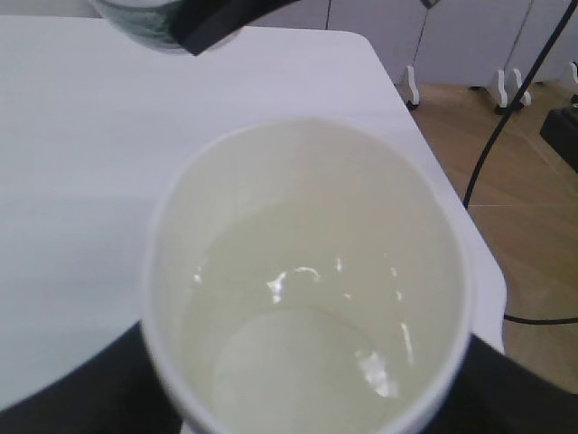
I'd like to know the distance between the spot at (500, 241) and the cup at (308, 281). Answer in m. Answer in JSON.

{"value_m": 1.226}

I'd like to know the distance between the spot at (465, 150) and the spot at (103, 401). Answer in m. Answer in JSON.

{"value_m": 1.592}

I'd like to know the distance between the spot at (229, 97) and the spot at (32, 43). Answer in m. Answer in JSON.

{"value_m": 0.206}

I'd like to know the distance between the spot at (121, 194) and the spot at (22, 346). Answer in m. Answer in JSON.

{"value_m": 0.108}

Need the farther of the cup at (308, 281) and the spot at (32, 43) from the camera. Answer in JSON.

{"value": "spot at (32, 43)"}

